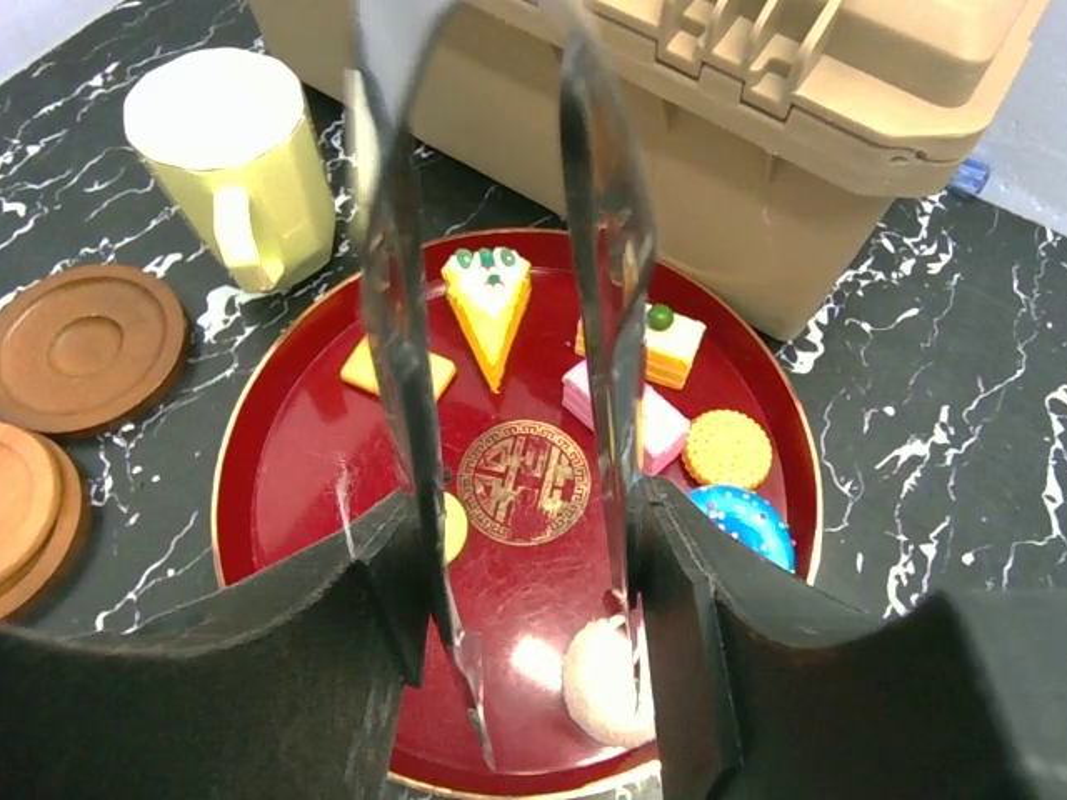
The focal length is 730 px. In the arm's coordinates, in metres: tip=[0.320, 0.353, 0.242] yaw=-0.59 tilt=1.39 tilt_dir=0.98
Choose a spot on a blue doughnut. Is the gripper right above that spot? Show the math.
Blue doughnut: at (736, 509)
Spot straight below the gripper: (544, 673)
Error right in the image ≈ 0.092 m
Error up in the image ≈ 0.070 m
Image right, in the arm's axes = (cos(yaw), sin(yaw)) = (cos(-0.59), sin(-0.59)) = (0.831, -0.556)
Image up, in the arm's axes = (-sin(yaw), cos(yaw)) = (0.556, 0.831)
Move = error right × image right + error up × image up = 0.092 × (0.831, -0.556) + 0.070 × (0.556, 0.831) = (0.115, 0.007) m
Target = tip + move = (0.320, 0.353) + (0.115, 0.007) = (0.435, 0.360) m
Length of the move = √(0.115² + 0.007²) = 0.115 m
Lined up (within 0.02 m)? 0.115 ≥ 0.02, so no
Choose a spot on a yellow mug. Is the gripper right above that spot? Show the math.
Yellow mug: at (220, 134)
Spot straight below the gripper: (544, 673)
Error right in the image ≈ -0.154 m
Error up in the image ≈ 0.221 m
Image right, in the arm's axes = (cos(yaw), sin(yaw)) = (cos(-0.59), sin(-0.59)) = (0.831, -0.556)
Image up, in the arm's axes = (-sin(yaw), cos(yaw)) = (0.556, 0.831)
Move = error right × image right + error up × image up = -0.154 × (0.831, -0.556) + 0.221 × (0.556, 0.831) = (-0.005, 0.269) m
Target = tip + move = (0.320, 0.353) + (-0.005, 0.269) = (0.315, 0.622) m
Length of the move = √((-0.005)² + 0.269²) = 0.269 m
Lined up (within 0.02 m)? 0.269 ≥ 0.02, so no
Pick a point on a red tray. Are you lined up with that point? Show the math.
Red tray: at (309, 467)
Spot straight below the gripper: (544, 673)
Error right in the image ≈ -0.125 m
Error up in the image ≈ 0.103 m
Image right, in the arm's axes = (cos(yaw), sin(yaw)) = (cos(-0.59), sin(-0.59)) = (0.831, -0.556)
Image up, in the arm's axes = (-sin(yaw), cos(yaw)) = (0.556, 0.831)
Move = error right × image right + error up × image up = -0.125 × (0.831, -0.556) + 0.103 × (0.556, 0.831) = (-0.047, 0.155) m
Target = tip + move = (0.320, 0.353) + (-0.047, 0.155) = (0.273, 0.508) m
Length of the move = √((-0.047)² + 0.155²) = 0.162 m
Lined up (within 0.02 m)? 0.162 ≥ 0.02, so no
